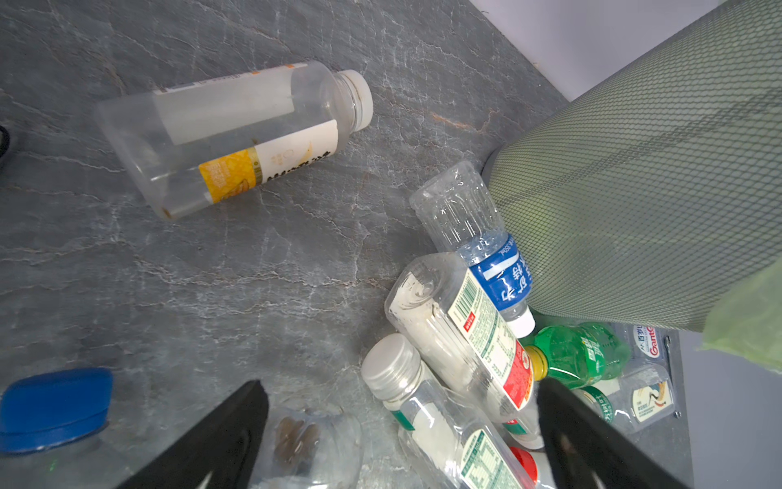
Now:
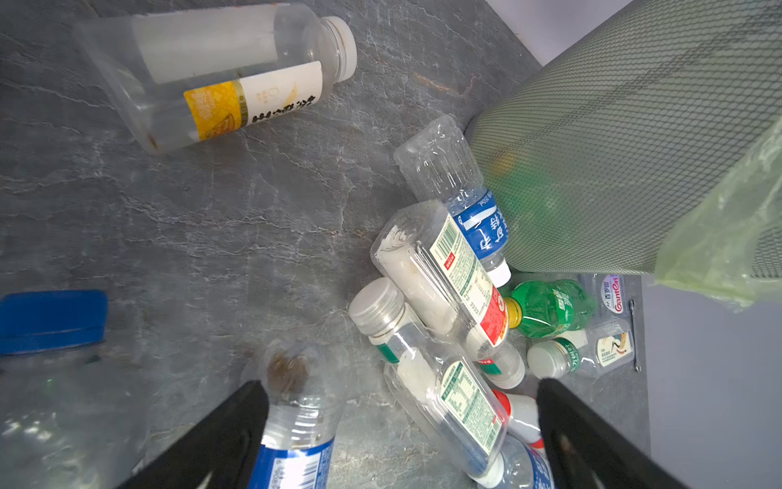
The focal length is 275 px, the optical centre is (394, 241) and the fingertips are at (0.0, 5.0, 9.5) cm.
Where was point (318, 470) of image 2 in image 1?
out of view
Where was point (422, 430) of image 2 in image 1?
out of view
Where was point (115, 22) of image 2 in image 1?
[135, 99]
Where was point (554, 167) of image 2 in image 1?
[582, 216]
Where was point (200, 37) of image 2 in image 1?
[220, 106]
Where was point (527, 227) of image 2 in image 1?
[553, 274]
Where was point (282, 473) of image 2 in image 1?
out of view
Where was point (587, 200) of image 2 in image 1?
[620, 254]
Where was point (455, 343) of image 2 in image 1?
[475, 405]
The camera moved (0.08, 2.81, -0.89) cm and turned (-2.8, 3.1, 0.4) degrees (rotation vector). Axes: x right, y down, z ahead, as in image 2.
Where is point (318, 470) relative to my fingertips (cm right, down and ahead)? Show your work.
Match in image 1: out of view, so can't triangulate
Depth by eye ≈ 14.7 cm
Right of the camera ≈ -4.1 cm
Down from the camera ≈ 11.5 cm
Offset = (right, down, depth) - fingertips = (-4.1, 11.5, 14.7) - (0.0, 5.0, 9.5) = (-4.1, 6.5, 5.2) cm
Between the fingers? no
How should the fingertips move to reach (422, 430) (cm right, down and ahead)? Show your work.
Match in image 1: out of view, so can't triangulate
Depth by eye ≈ 25.5 cm
Right of the camera ≈ 2.6 cm
Down from the camera ≈ 16.5 cm
Offset = (right, down, depth) - fingertips = (2.6, 16.5, 25.5) - (0.0, 5.0, 9.5) = (2.6, 11.5, 16.0) cm
Between the fingers? no
